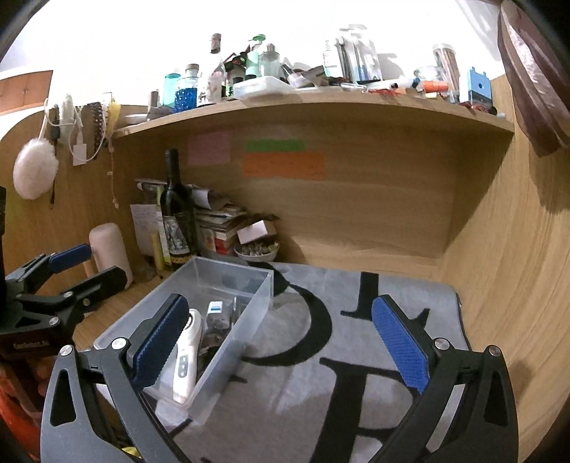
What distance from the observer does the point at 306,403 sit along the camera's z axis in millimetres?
210

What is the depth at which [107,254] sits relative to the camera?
0.367 metres

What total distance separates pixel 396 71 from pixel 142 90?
719mm

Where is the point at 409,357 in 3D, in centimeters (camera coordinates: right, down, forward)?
(5.1, 4.8, 6.6)

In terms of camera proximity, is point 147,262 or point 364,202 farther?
point 147,262

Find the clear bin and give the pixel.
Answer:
(228, 360)

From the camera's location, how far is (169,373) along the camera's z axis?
0.237 meters

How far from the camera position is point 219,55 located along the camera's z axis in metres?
0.304

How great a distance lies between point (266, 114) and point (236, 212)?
0.260 m

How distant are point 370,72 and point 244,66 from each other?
271mm

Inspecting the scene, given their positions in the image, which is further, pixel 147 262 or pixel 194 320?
pixel 147 262

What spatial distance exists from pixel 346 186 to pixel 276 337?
0.347m

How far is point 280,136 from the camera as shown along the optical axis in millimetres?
476

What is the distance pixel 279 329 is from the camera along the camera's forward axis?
33.6 centimetres

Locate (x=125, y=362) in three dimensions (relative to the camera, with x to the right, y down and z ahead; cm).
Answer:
(-5.6, 4.6, 5.6)

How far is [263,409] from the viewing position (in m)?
0.202

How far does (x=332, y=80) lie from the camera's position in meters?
0.230

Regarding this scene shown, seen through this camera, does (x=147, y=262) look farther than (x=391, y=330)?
Yes
